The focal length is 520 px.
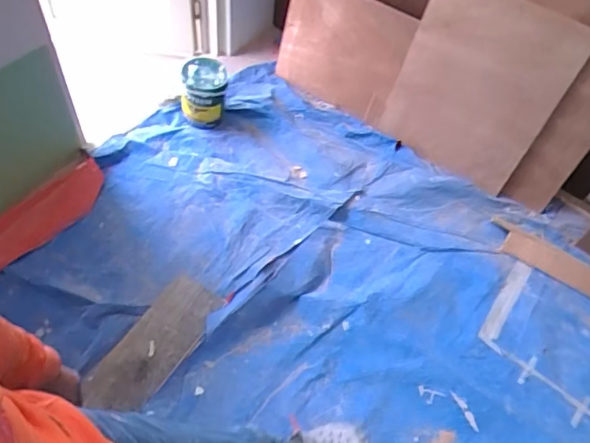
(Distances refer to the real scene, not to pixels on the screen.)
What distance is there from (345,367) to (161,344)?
1.765 ft

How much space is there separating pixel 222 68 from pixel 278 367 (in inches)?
39.54

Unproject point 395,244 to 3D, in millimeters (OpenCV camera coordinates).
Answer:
(344, 79, 1789)

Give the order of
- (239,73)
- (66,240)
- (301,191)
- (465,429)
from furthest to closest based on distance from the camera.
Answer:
(239,73), (301,191), (66,240), (465,429)

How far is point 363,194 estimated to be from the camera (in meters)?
1.873

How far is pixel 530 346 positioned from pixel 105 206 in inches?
56.25

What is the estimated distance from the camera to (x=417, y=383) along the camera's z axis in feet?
5.013

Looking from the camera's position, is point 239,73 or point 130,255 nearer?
point 130,255

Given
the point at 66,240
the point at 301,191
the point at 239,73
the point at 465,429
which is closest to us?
the point at 465,429

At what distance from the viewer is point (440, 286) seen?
172.0 centimetres

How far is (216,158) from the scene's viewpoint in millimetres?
1870

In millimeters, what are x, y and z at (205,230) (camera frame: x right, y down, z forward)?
(-295, 30, 1736)

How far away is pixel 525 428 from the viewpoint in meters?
1.502

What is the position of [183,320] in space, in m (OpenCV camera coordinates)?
(-0.331, 0.292, 1.549)

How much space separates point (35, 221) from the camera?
5.744ft

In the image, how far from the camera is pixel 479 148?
182.0 centimetres

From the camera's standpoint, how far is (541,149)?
72.37 inches

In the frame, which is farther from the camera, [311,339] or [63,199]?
[63,199]

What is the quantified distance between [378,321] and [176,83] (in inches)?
53.32

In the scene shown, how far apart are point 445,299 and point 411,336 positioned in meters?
0.186

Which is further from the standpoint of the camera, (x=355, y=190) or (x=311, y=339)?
(x=355, y=190)

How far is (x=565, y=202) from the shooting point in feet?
6.391

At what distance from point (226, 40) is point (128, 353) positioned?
1.275 m
